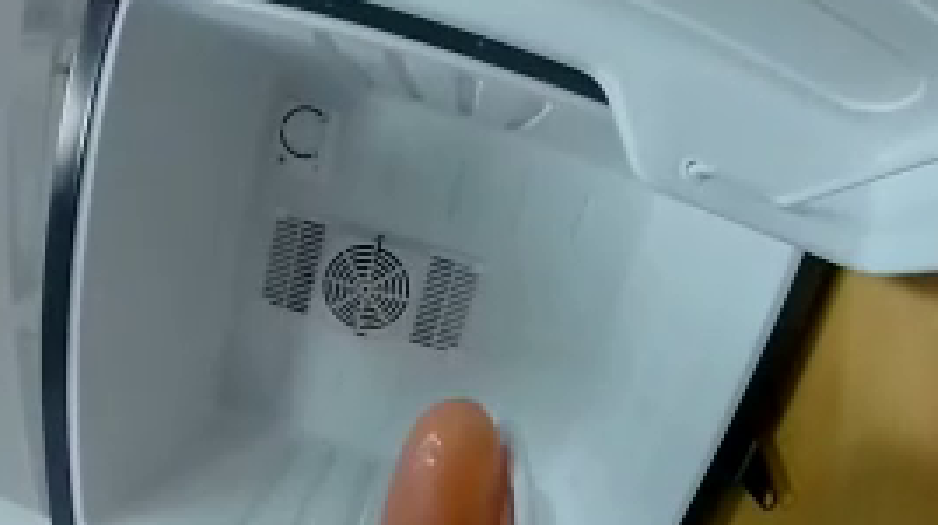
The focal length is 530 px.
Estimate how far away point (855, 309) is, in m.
0.29
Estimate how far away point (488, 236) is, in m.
0.47
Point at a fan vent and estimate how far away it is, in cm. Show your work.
Pixel: (369, 285)
Edges: (336, 255), (397, 317)
Span in the image = sqrt((397 - 336)**2 + (317 - 255)**2) = 87 px
Physical span ~ 8.0 cm
Distance from the camera = focal length * physical span / span in the image = 530 * 8.0 / 87 = 48.7 cm
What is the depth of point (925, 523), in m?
0.21
